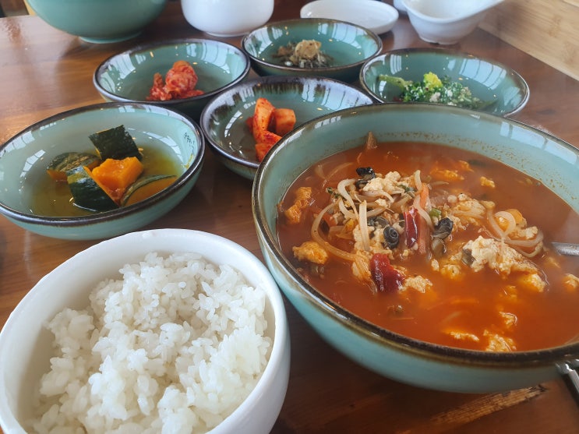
### wondering how long the seasoned green vegetable side dish located at [434, 91] is
3.3 inches

### The red kimchi piece located at [174, 83] or the braised pumpkin side dish located at [107, 174], which one's closer?
the braised pumpkin side dish

### How long is the teal ceramic bowl located at [451, 67] in reality?
5.1 inches

